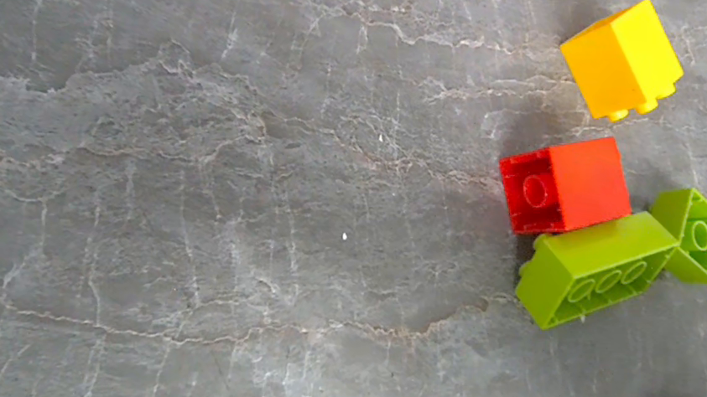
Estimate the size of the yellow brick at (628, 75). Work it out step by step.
Physical size ~ 4.5 cm
Edges: (603, 19), (646, 113)
Size in pixels = sqrt((646 - 603)**2 + (113 - 19)**2) = 103 px
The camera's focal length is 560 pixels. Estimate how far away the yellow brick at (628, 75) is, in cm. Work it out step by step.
Depth = focal length * physical size / size in pixels = 560 * 4.5 / 103 = 24.5 cm
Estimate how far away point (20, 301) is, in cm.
16.6
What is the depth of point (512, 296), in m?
0.243
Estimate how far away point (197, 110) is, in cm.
19.8
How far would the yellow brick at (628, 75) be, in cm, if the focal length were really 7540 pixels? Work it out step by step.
Depth = focal length * physical size / size in pixels = 7540 * 4.5 / 103 = 329.4 cm
